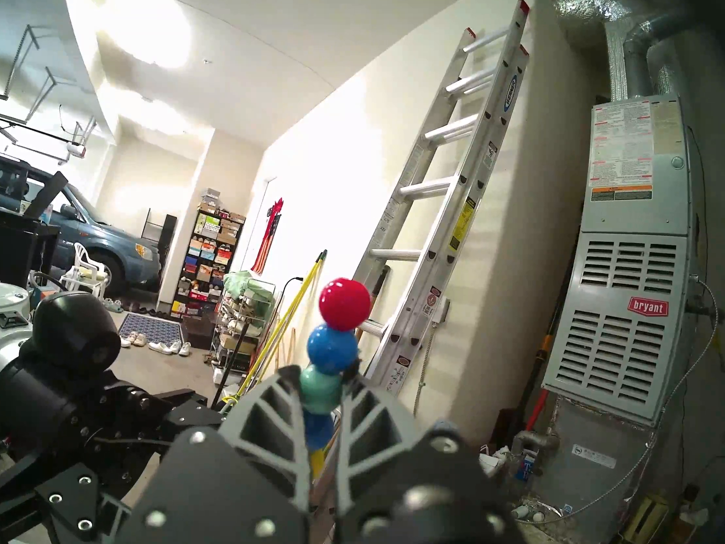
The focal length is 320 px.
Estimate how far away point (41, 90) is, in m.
3.88
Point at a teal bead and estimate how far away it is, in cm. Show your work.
Pixel: (319, 389)
Edges: (320, 372), (320, 413)
Span in pixels = 413 - 372 = 41 px
Actual span ≈ 1.3 cm
Depth = focal length · actual span / span in pixels = 320 · 1.3 / 41 = 10.1 cm
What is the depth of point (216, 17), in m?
2.48
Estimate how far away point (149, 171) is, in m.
5.99
